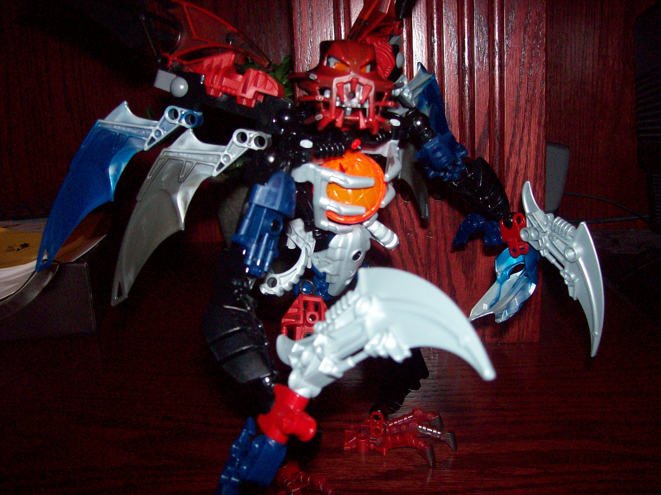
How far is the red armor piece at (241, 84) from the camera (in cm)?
32.0
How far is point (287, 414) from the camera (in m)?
0.230
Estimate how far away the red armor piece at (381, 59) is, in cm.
35.0
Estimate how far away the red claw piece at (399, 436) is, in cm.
39.5
